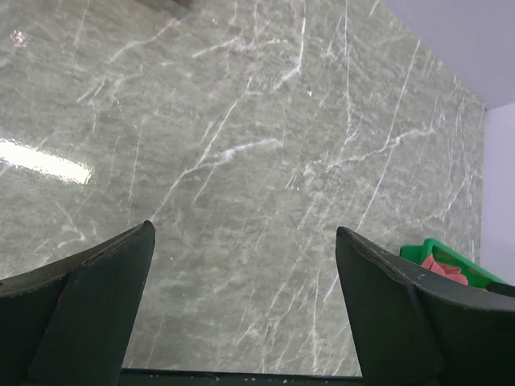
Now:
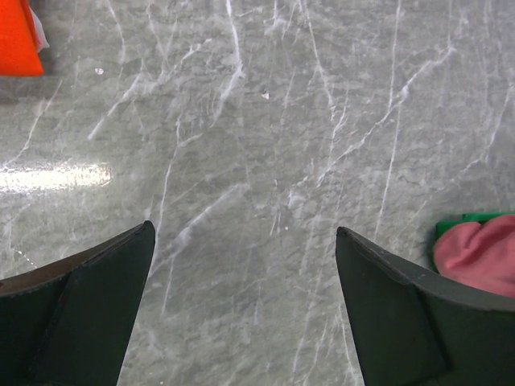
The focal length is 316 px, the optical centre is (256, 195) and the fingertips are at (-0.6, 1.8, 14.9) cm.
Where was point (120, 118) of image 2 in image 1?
[216, 55]
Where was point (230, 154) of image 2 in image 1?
[276, 117]
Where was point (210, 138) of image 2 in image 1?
[267, 99]
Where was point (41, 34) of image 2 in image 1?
out of view
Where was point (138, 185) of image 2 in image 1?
[211, 102]
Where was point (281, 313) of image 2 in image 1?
[275, 252]
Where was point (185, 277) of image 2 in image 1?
[218, 184]
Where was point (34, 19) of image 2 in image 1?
out of view
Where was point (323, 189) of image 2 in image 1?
[330, 175]
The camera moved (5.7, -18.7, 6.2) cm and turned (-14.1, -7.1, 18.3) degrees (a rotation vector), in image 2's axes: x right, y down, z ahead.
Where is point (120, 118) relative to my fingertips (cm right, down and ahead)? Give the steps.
In image 1: (216, 55)
Lens distortion: small
Without the rotation = (216, 55) rotated by (14.1, 7.1, -18.3) degrees = (191, -29)
Disparity in y = -29 − 118 = -147 px
Pixels from centre = -29 − 195 = -224 px
Depth = (focal length × move down − pixels from centre × move ahead) / disparity = (316 × (-18.7) − (-224) × 6.2) / (-147) = (-5909.2 − (-1388.8)) / (-147) = -4520.4 / (-147) = 30.8 cm
Right of the camera = (x − centre x) × depth / focal length = (120 − 256) × 30.8 / 316 = -13.3 cm
Down from the camera = (y − centre y) × depth / focal length = (118 − 195) × 30.8 / 316 = -7.5 cm
From the fingertips = (right, down, depth) − fingertips = (-13.3, -7.5, 30.8) − (-0.6, 1.8, 14.9) = (-12.7, -9.3, 15.9) cm
If I closed now, would that point be between the fingertips? no
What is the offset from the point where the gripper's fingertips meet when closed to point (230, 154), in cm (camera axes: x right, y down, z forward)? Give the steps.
In image 1: (276, 117)
Lens distortion: small
Without the rotation = (276, 117) rotated by (14.1, 7.1, -18.3) degrees = (277, 18)
Disparity in y = 18 − 154 = -136 px
Pixels from centre = 18 − 195 = -177 px
Depth = (focal length × move down − pixels from centre × move ahead) / disparity = (316 × (-18.7) − (-177) × 6.2) / (-136) = (-5909.2 − (-1097.4)) / (-136) = -4811.8 / (-136) = 35.4 cm
Right of the camera = (x − centre x) × depth / focal length = (230 − 256) × 35.4 / 316 = -2.9 cm
Down from the camera = (y − centre y) × depth / focal length = (154 − 195) × 35.4 / 316 = -4.6 cm
From the fingertips = (right, down, depth) − fingertips = (-2.9, -4.6, 35.4) − (-0.6, 1.8, 14.9) = (-2.3, -6.4, 20.5) cm
If I closed now, would that point be between the fingertips? no
